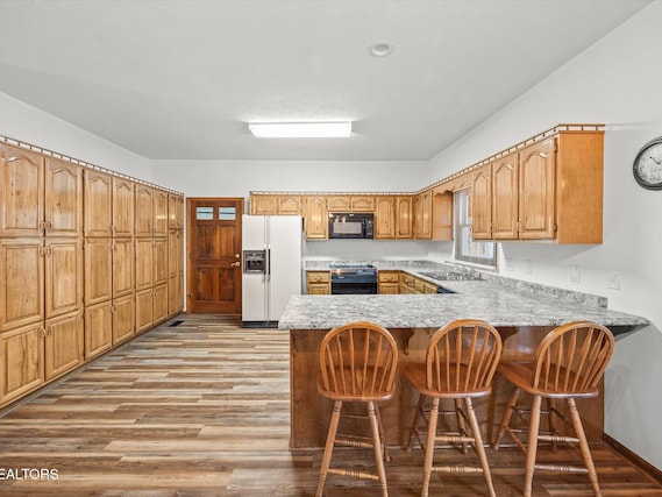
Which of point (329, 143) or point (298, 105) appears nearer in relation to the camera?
point (298, 105)

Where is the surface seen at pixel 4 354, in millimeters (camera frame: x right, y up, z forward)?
(-2492, -806, 2538)

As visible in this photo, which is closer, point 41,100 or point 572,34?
point 572,34

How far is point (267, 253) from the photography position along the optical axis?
5172 millimetres

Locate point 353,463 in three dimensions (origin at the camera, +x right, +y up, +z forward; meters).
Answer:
(0.14, -1.34, 2.10)

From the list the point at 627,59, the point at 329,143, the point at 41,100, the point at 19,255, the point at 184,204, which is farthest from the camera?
the point at 184,204

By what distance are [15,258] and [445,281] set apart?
4.05 metres

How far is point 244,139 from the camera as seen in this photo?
15.2 feet

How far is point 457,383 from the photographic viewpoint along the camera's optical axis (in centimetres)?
182

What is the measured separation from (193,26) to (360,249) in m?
4.46

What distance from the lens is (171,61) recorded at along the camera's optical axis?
260cm

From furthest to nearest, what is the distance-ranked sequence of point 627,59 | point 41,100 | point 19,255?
1. point 41,100
2. point 19,255
3. point 627,59

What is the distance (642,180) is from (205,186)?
225 inches

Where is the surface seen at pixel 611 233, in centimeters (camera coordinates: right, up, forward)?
(185, 10, 227)

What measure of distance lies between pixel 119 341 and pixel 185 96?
292cm

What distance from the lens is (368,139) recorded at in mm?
4661

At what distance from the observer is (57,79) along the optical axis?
2.91 metres

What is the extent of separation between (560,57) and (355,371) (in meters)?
2.74

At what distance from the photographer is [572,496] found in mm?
1861

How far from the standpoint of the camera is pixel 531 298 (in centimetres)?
291

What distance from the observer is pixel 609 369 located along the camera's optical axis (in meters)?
2.27

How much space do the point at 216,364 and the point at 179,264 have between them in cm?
270
